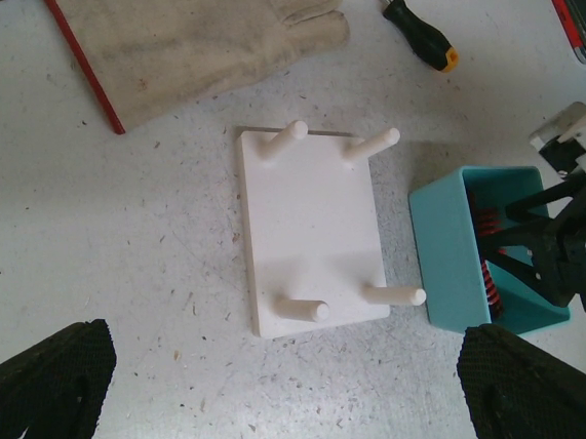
Question: How much distance separates the camera from the beige work glove?
Answer: 30.2 centimetres

Question: What lateral offset do the fingertips have to make up to be aligned with the white peg board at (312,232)?
Answer: 1.7 centimetres right

Question: Is the beige work glove positioned to the left or right of the gripper in this frame?
Answer: left

Question: What left-right shift would put the TCP in line with the teal bin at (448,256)?
Answer: 13.9 centimetres right

Question: Going 10 centimetres along the direction the fingers point: short of the teal bin still? Answer yes or no.
Answer: yes

Question: how far in front of the tool tip is the white peg board, along the approach
Answer: 21.1 centimetres

Question: Where does the beige work glove lie vertically with respect to the gripper's line of approach, according to the wrist camera?
Answer: 6.1 centimetres up

